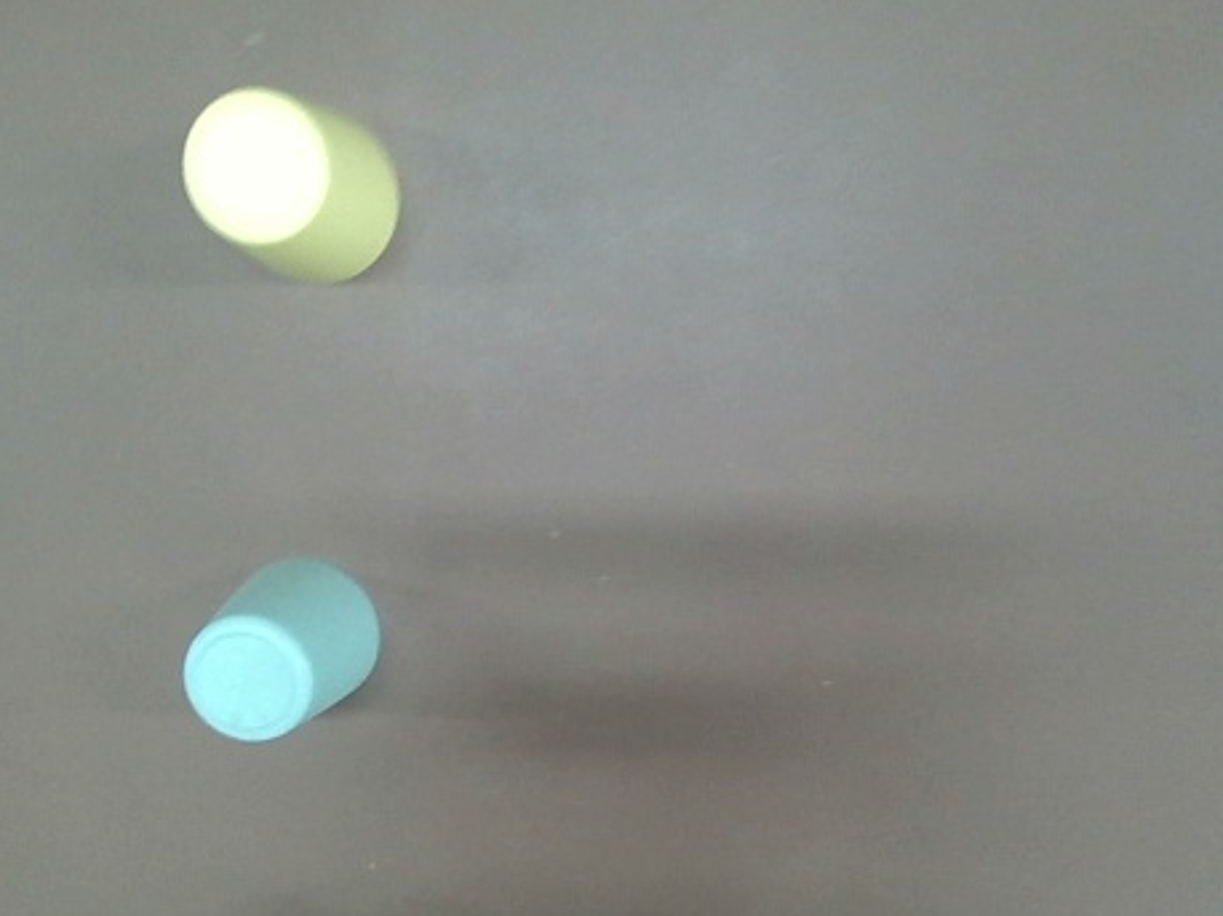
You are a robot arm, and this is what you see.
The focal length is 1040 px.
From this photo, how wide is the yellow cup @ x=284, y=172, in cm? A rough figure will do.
6 cm

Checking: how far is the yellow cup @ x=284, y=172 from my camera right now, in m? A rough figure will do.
0.39 m

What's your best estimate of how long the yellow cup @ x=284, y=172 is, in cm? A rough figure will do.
10 cm

